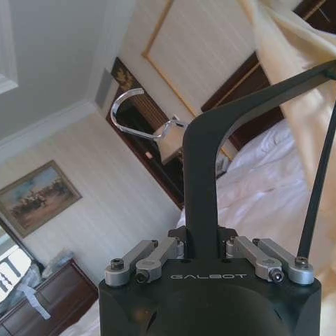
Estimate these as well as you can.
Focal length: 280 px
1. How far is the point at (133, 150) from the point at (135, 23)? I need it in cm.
183.7 cm
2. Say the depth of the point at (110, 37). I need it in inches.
117.3 in
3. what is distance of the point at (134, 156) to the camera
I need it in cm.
414.3 cm
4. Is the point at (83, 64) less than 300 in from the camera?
Yep
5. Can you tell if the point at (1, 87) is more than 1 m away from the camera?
Yep
